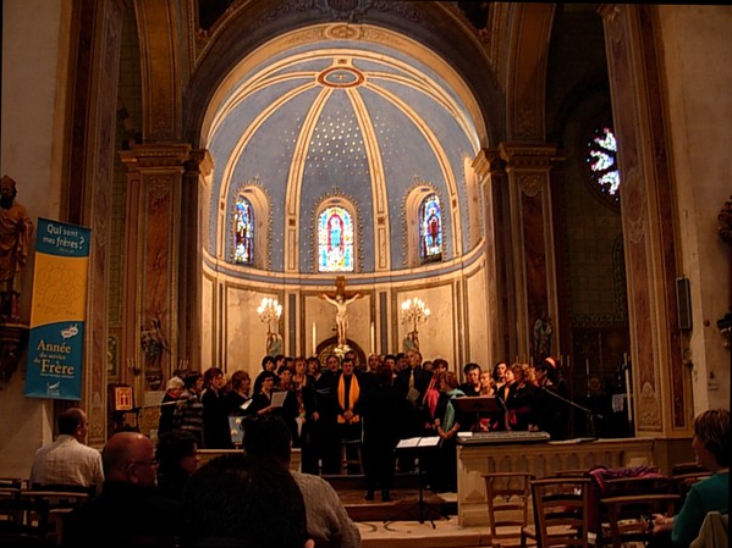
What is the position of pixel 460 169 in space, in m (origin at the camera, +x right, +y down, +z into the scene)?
(2.55, -2.85, 24.10)

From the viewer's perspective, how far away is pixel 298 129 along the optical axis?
25408 millimetres

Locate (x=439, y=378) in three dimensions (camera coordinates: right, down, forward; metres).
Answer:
(0.98, 1.40, 11.85)

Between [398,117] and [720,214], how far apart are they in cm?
1623

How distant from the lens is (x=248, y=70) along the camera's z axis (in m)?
19.8

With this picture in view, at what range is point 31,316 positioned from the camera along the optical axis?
27.3 feet

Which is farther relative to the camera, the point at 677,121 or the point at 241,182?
the point at 241,182

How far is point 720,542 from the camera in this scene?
12.1 ft

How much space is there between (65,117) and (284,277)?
1701 cm

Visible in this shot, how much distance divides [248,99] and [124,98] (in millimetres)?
6002

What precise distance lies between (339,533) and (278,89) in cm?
2070

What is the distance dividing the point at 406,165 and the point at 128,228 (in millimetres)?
10519

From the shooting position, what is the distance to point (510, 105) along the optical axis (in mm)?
18176

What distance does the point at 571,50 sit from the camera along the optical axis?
59.4ft

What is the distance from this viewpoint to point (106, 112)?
10148 millimetres

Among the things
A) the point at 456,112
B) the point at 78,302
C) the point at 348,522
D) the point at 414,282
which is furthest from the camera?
the point at 414,282

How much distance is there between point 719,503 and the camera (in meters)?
4.06

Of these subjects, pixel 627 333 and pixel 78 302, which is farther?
pixel 627 333

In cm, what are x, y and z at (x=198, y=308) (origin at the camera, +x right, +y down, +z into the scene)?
(-334, 68, 1772)

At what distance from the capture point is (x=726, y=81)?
9778 millimetres

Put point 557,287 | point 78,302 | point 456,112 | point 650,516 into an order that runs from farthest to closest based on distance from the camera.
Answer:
point 456,112 > point 557,287 > point 78,302 > point 650,516

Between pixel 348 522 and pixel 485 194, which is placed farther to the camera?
pixel 485 194

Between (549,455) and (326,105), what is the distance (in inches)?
667
